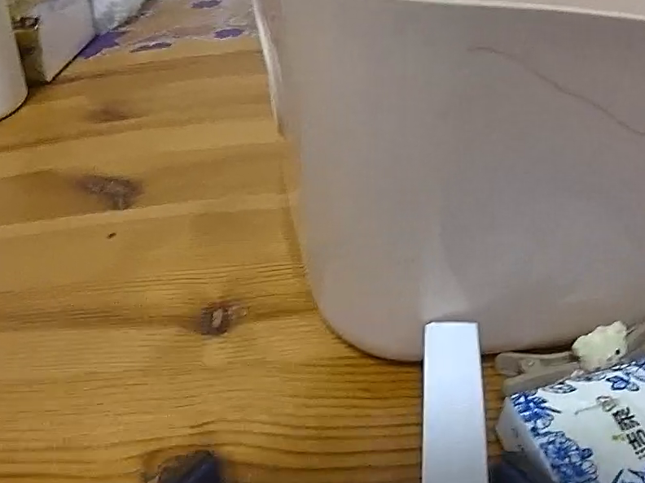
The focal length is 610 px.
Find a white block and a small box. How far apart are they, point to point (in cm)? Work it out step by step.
White block: pixel (454, 438), depth ≈ 13.8 cm
Small box: pixel (52, 23), depth ≈ 36.1 cm
Gap in the image plane ≈ 34.1 cm
Depth gap = 36.1 - 13.8 = 22.3 cm
Straight-line distance = √(gap in the image plane² + depth gap²) = √(34.1² + 22.3²) = 40.7 cm
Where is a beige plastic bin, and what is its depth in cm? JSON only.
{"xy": [562, 137], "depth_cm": 13.2}
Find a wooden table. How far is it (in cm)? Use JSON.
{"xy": [32, 273], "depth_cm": 22.4}
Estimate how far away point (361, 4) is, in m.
0.110
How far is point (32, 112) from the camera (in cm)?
33.8
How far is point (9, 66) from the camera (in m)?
0.322
